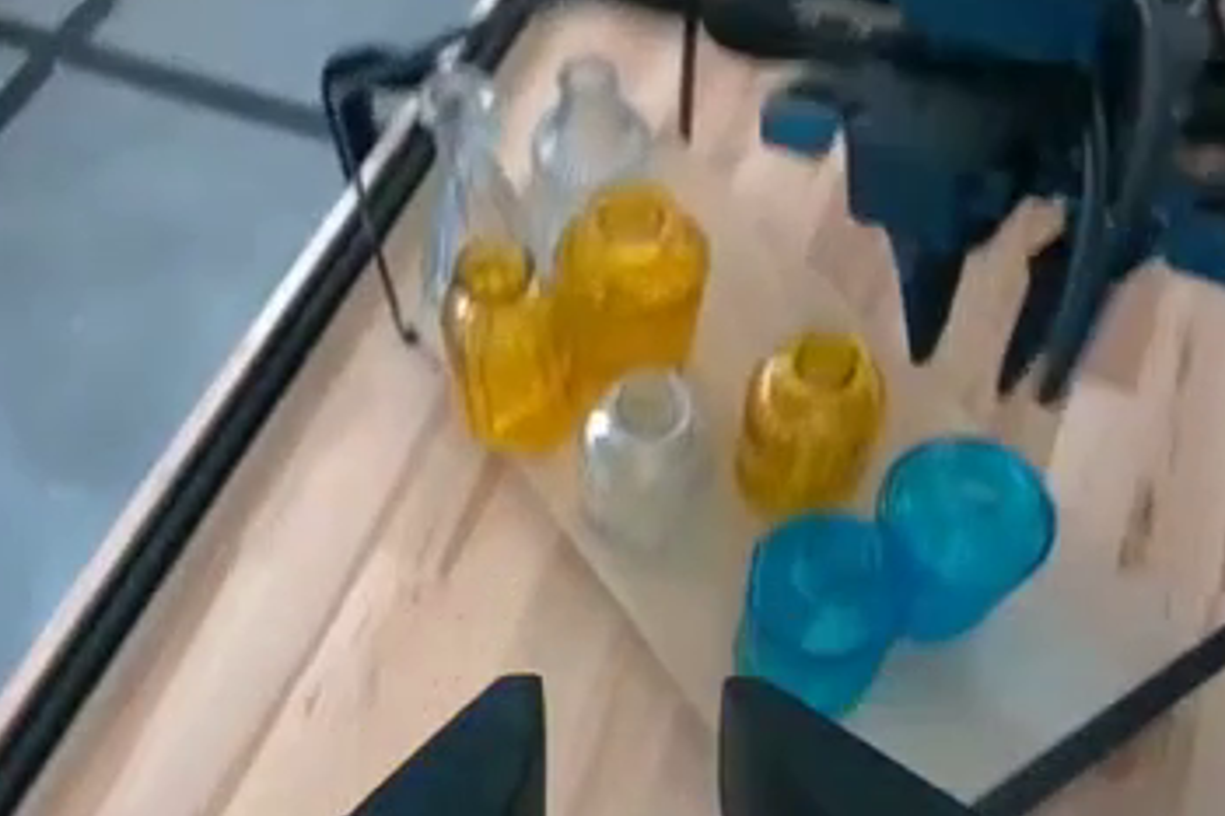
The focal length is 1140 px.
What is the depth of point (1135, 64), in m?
0.307
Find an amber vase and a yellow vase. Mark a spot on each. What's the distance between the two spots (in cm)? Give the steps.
Amber vase: pixel (631, 246), depth ≈ 50.4 cm
Yellow vase: pixel (810, 432), depth ≈ 49.0 cm
Gap across the image ≈ 11.3 cm
Depth gap = 50.4 − 49.0 = 1.4 cm
Distance = √(gap across the image² + depth gap²) = √(11.3² + 1.4²) = 11.4 cm
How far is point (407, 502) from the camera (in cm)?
61.6
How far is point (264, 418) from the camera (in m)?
0.645
